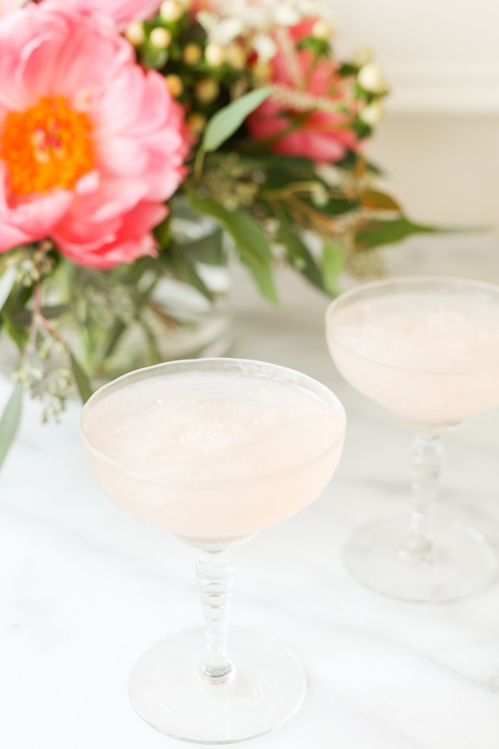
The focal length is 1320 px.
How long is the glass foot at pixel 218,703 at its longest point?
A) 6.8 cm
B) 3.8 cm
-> A)
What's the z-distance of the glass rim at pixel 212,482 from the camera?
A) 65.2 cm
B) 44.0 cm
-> B)
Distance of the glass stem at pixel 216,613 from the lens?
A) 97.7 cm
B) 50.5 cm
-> B)
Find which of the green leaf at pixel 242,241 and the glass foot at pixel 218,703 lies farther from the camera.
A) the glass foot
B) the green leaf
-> B)
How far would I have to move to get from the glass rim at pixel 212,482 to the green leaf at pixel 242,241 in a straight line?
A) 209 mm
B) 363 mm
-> A)
